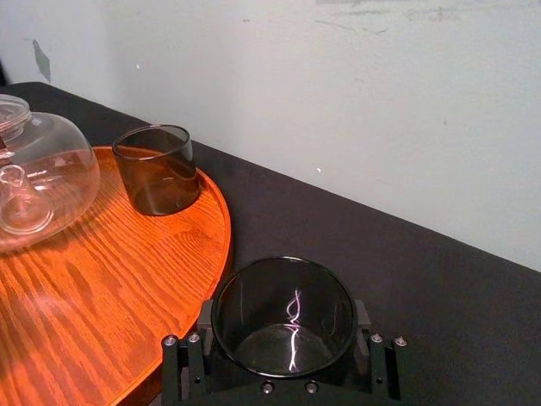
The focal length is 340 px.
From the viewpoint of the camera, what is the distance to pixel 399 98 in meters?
0.283

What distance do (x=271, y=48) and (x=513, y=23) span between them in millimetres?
200

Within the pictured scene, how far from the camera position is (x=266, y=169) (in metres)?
0.414

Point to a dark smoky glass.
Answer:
[283,317]

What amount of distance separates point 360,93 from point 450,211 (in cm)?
13.2

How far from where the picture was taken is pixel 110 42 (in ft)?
1.709

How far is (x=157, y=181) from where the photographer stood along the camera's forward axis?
314 mm

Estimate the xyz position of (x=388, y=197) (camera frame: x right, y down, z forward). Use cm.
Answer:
(11.5, -0.5, 33.2)

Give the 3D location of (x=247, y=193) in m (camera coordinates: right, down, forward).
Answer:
(-0.025, -0.010, 0.370)

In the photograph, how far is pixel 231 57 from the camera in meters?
0.379

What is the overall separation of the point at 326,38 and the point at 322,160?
0.119 m

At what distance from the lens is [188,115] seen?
0.477 metres

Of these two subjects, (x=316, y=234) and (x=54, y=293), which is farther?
(x=316, y=234)

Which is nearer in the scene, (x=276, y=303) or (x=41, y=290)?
(x=276, y=303)

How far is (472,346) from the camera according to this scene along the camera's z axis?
212mm

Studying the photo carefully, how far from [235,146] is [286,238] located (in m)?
0.180

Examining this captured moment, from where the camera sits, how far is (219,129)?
44.8cm
